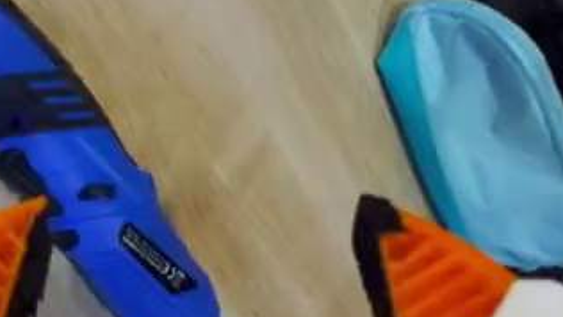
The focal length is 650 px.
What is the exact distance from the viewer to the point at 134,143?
12.58 inches

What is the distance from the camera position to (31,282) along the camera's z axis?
0.17m

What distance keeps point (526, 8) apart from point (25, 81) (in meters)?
2.66

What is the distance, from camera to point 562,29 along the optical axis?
267.0cm

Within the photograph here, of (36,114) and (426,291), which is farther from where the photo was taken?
(36,114)

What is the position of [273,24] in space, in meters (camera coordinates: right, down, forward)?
(-0.006, -0.078, 0.385)

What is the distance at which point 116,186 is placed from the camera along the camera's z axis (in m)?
0.27

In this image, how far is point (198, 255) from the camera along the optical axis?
354 millimetres

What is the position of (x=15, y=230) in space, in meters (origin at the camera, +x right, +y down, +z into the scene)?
(-0.074, 0.020, 0.174)

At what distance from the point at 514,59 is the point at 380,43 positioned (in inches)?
3.38

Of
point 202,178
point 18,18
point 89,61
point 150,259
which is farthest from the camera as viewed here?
point 202,178

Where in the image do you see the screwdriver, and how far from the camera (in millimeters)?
(68,207), 256 millimeters

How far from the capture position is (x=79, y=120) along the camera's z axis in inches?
10.05

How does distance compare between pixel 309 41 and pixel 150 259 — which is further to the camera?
pixel 309 41

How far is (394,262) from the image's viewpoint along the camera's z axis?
0.532ft

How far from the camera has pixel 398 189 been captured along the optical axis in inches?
19.11

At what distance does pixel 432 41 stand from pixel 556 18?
97.03 inches

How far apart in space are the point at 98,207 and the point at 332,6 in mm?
223
